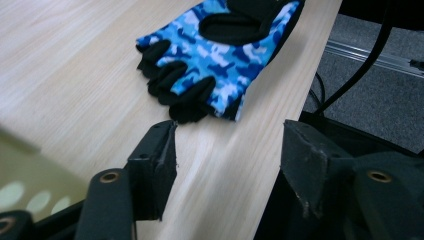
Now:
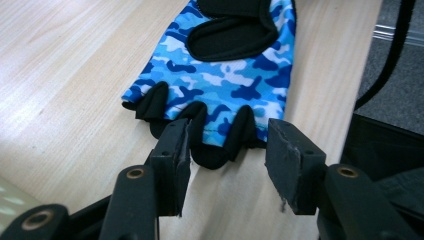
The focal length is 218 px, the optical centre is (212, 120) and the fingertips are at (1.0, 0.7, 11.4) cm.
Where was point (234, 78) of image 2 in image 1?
[216, 57]
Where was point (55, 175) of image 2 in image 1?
[53, 137]
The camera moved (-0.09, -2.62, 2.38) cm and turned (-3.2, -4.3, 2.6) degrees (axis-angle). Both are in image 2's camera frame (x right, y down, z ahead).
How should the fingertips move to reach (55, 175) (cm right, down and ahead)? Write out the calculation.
In image 1: (53, 137)
Lens distortion: small
Corrected for the turn = (53, 137) rotated by (3.2, 4.3, -2.6) degrees = (78, 131)
Shift in y = 131 - 175 = -44 px
Pixels from centre = 131 - 120 = 11 px
Depth = (focal length * move down - pixels from centre * move ahead) / shift = (218 * (-2.62) - 11 * 2.38) / (-44) = (-571.16 - 26.18) / (-44) = -597.34 / (-44) = 13.6 cm
Right of the camera = (x - centre x) * depth / focal length = (55 - 212) * 13.6 / 218 = -9.8 cm
Down from the camera = (y - centre y) * depth / focal length = (175 - 120) * 13.6 / 218 = 3.4 cm
From the fingertips = (right, down, depth) - fingertips = (-9.8, 3.4, 13.6) - (1.0, 0.7, 11.4) = (-10.8, 2.7, 2.2) cm
Would closing now pinch that exact spot? no
